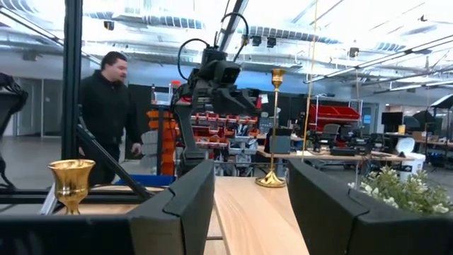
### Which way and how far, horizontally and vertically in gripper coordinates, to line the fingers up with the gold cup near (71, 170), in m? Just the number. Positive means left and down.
(0.135, 0.039)

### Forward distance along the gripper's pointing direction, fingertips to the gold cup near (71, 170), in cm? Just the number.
6.2

